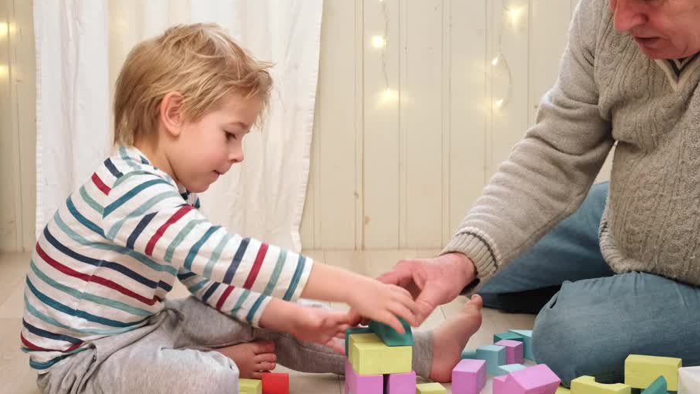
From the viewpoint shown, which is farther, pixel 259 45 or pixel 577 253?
pixel 259 45

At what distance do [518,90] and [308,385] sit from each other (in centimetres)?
134

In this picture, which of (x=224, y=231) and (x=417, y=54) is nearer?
(x=224, y=231)

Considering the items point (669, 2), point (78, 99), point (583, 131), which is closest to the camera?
point (669, 2)

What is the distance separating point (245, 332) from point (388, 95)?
1229 mm

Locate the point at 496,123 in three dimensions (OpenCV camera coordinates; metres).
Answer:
(0.40, -0.20, 2.82)

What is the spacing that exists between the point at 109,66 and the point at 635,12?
156 centimetres

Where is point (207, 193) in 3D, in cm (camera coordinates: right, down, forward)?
(-36, -1, 265)

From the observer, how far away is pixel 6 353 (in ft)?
6.22

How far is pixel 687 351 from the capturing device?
166 centimetres

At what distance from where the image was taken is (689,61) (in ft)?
5.10

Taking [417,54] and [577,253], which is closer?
[577,253]

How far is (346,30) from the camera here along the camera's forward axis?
2763mm

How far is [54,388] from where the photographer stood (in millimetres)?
1558

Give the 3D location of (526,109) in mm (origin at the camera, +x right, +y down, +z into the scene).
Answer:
(479, -236, 2812)

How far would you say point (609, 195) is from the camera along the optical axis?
186cm

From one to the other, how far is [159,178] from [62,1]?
1.23 m

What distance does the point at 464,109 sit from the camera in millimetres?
2813

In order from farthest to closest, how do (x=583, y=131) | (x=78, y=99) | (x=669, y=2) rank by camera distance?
(x=78, y=99) → (x=583, y=131) → (x=669, y=2)

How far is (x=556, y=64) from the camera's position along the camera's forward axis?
280cm

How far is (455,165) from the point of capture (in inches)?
112

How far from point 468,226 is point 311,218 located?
1.17 metres

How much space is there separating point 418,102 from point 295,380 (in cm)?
123
